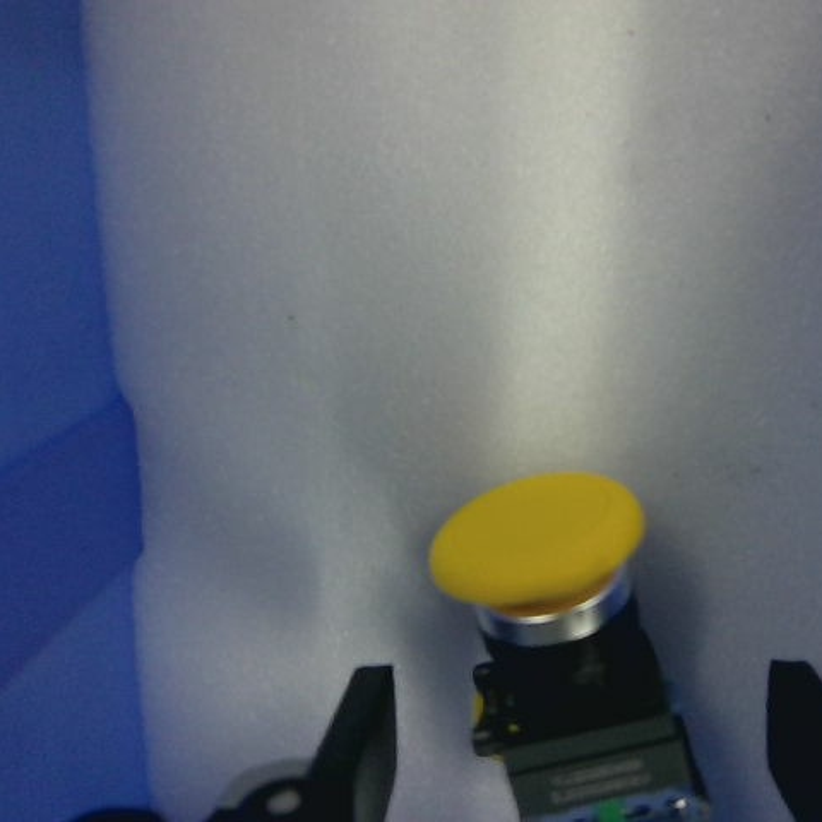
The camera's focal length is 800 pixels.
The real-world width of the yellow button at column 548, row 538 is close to 1.6 inches.
